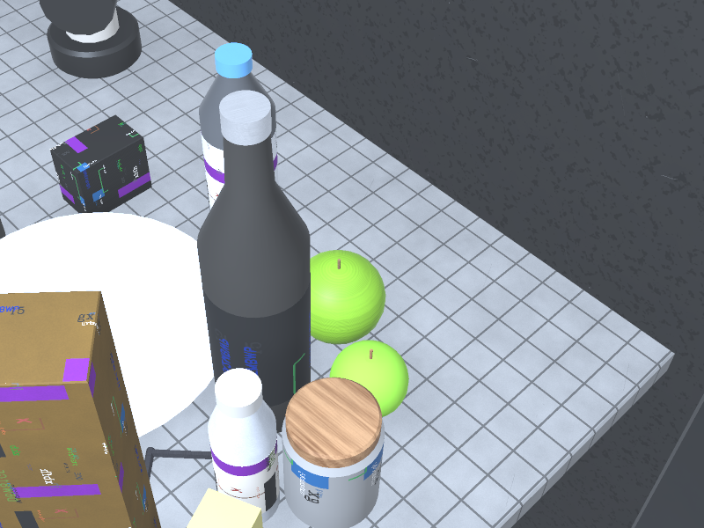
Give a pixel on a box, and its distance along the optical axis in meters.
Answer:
(102, 166), 0.881 meters

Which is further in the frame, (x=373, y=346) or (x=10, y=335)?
(x=373, y=346)

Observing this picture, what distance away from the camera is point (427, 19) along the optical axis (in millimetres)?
1049

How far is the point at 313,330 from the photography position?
79.3 centimetres

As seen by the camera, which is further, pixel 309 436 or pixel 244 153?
pixel 309 436

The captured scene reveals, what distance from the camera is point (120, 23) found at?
41.91 inches

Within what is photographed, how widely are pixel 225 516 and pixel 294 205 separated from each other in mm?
358

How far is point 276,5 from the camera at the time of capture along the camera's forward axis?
124.3 centimetres

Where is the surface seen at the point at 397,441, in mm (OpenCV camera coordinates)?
(36, 140, 767)

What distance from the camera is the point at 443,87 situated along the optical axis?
1.087 meters

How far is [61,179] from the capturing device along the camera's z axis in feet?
2.968

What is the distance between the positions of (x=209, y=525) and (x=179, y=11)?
2.251ft

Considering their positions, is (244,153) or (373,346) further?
(373,346)

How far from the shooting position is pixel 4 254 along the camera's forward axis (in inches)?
34.10

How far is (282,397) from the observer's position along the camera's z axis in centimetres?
73.4

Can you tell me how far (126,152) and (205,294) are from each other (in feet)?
0.913

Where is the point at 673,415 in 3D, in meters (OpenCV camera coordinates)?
(0.362, 0.171, 1.093)

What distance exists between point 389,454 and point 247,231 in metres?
0.244
